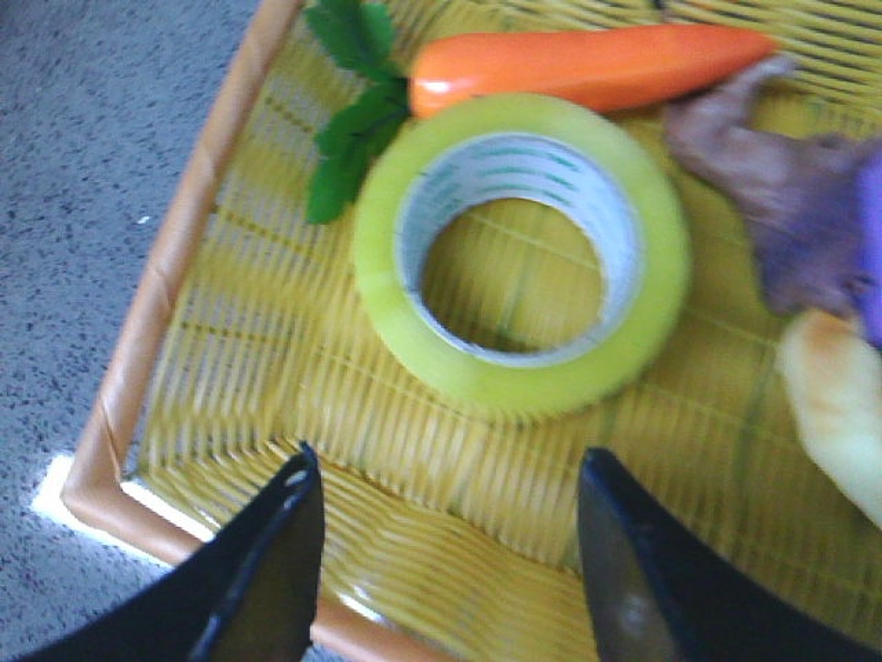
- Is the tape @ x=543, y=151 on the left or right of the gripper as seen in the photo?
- Right
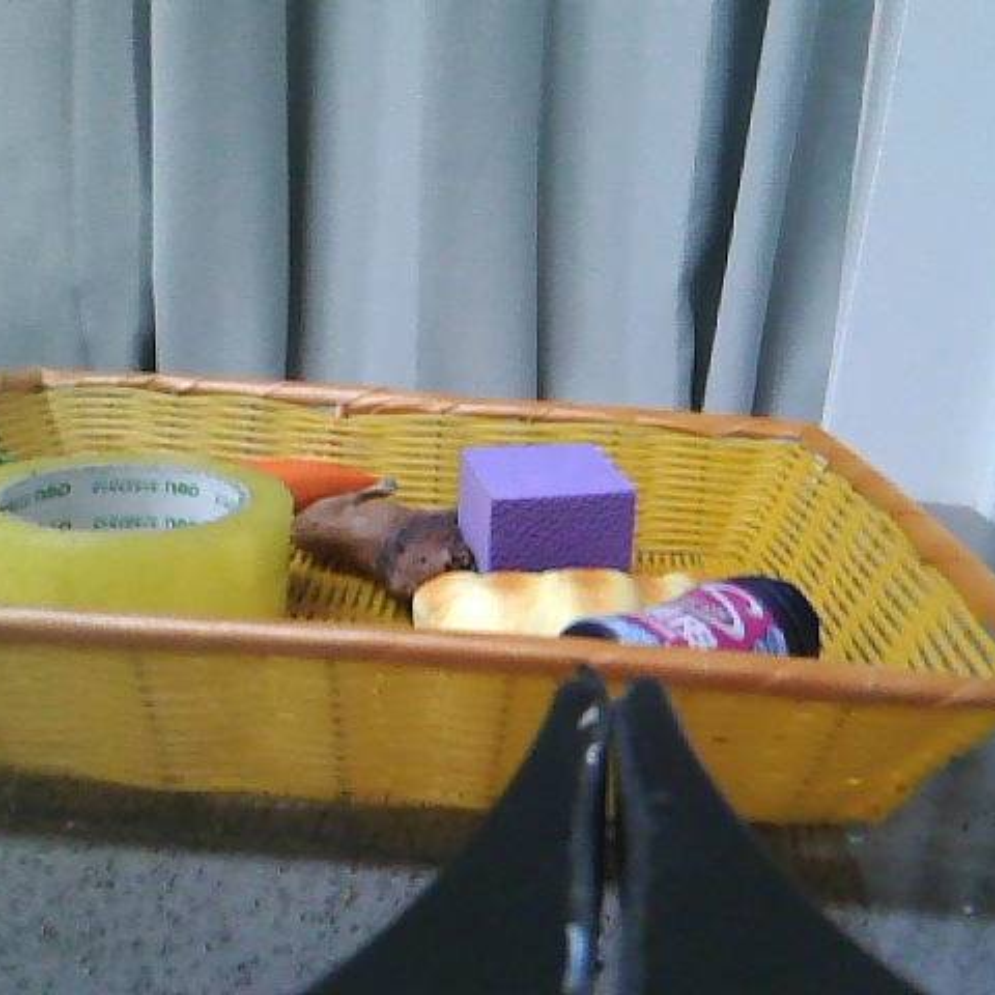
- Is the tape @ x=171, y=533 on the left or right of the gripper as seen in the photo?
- Left
